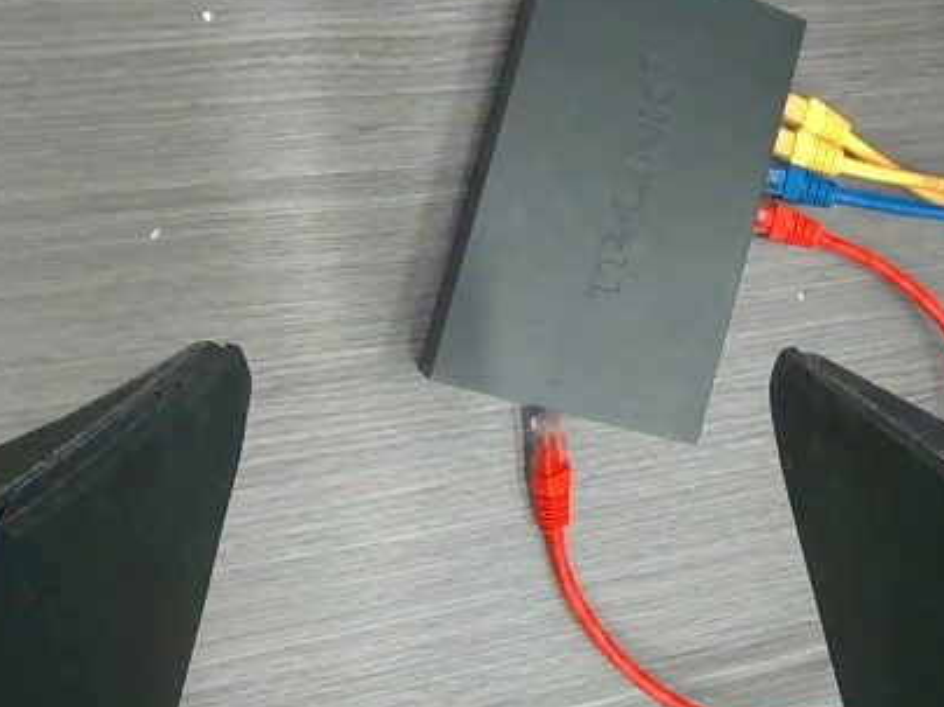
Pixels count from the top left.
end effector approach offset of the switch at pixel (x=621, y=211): 12.7 centimeters
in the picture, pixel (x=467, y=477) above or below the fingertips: below
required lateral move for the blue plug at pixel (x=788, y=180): right
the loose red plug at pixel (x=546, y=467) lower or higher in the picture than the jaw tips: lower
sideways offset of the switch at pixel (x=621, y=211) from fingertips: right 3.6 centimeters
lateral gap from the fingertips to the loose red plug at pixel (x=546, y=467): right 1.0 centimeters
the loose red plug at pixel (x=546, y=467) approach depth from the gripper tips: 6.4 centimeters
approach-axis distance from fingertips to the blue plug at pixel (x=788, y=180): 15.3 centimeters
